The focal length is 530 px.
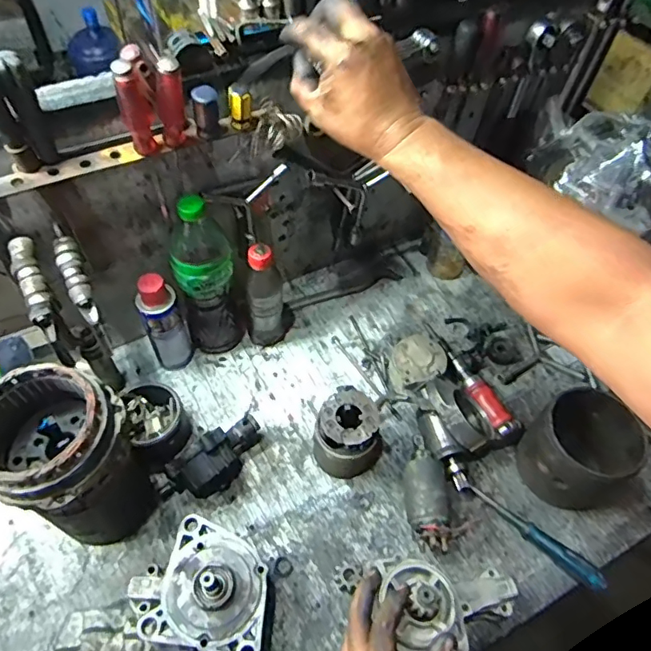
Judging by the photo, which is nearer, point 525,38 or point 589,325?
point 589,325

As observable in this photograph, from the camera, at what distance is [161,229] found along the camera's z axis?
0.67 m

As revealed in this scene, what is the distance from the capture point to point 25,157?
0.50 m

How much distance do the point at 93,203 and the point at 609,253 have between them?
1.690ft

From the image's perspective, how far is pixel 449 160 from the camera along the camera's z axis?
44.6 cm

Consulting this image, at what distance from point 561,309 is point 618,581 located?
1.36 m

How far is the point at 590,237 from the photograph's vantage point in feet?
1.28

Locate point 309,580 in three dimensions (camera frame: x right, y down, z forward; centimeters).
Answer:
(-1.9, 30.3, 63.3)

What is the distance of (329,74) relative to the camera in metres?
0.44

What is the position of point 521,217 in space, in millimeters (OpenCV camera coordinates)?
(154, -85, 419)

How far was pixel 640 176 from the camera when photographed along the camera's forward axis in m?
0.78

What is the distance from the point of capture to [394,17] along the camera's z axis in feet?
1.99

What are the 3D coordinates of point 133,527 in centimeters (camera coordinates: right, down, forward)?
(-23.4, 24.6, 64.8)

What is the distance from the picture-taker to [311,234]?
2.715 feet

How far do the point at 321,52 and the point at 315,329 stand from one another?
0.47m

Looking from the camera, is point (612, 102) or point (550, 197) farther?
point (612, 102)

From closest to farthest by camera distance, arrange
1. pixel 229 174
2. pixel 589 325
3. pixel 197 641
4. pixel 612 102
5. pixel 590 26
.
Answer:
pixel 589 325 → pixel 197 641 → pixel 229 174 → pixel 590 26 → pixel 612 102

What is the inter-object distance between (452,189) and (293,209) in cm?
36.8

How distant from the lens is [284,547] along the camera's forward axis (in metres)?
0.65

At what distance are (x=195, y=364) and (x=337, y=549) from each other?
1.093 ft

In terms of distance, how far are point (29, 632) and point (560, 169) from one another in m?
0.95

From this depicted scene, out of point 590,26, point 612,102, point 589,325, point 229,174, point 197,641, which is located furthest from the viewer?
point 612,102

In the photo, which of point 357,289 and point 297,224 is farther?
point 357,289
